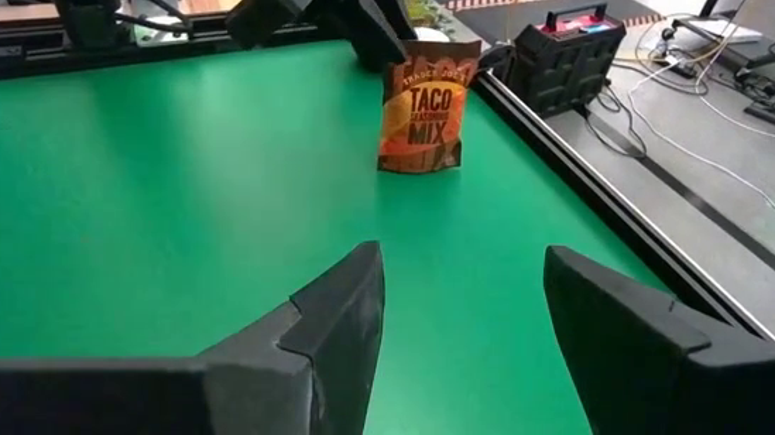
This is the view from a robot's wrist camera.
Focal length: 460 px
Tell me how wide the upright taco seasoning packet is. 0.067 meters.
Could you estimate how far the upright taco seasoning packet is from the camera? 0.374 meters.
